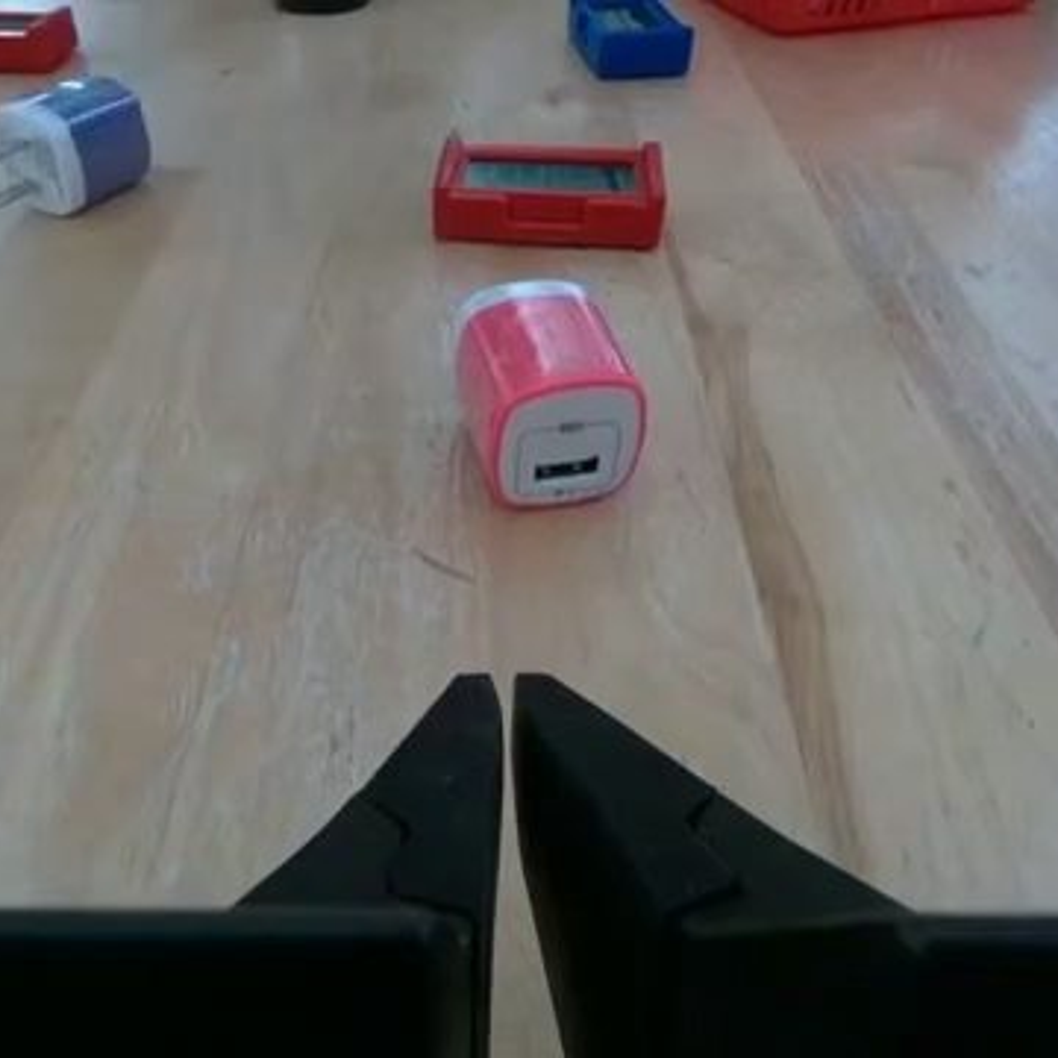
The answer for where the red case at (480, 216) is vertically in the image relative to the pink charger is up.
toward the pink charger, the camera-relative depth direction for the red case at (480, 216): closer
